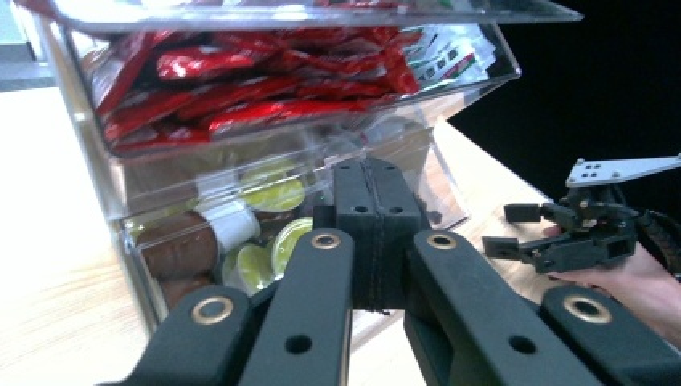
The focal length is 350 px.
- shallower of pixel (x=65, y=193) and pixel (x=400, y=90): pixel (x=400, y=90)
- pixel (x=376, y=295) distance to camera: 91 millimeters
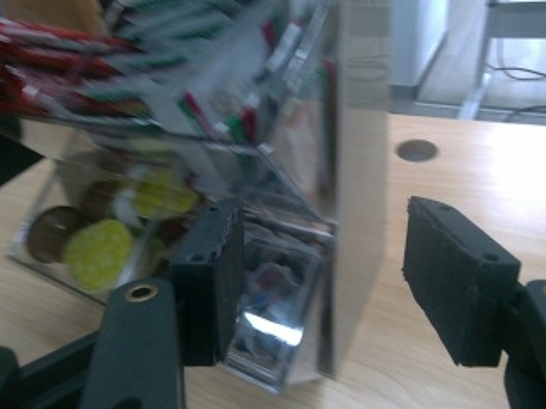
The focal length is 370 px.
- shallower of pixel (x=96, y=264) and pixel (x=121, y=79): pixel (x=121, y=79)
- pixel (x=133, y=26) distance to camera: 209 millimeters
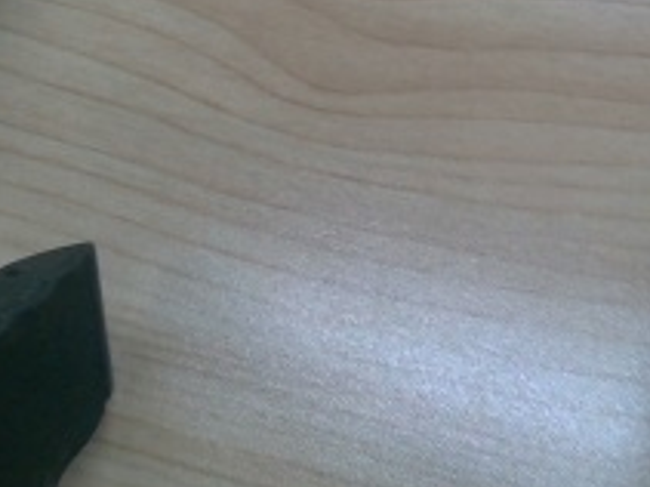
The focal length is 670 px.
- pixel (x=438, y=420) distance to camera: 97 millimeters
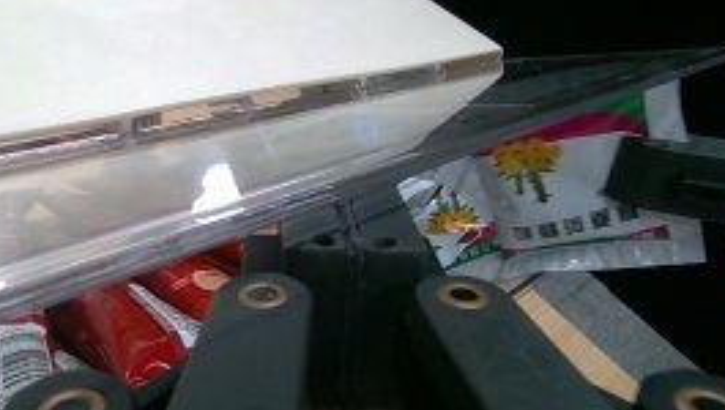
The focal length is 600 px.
- pixel (x=411, y=329) distance to camera: 79 millimeters
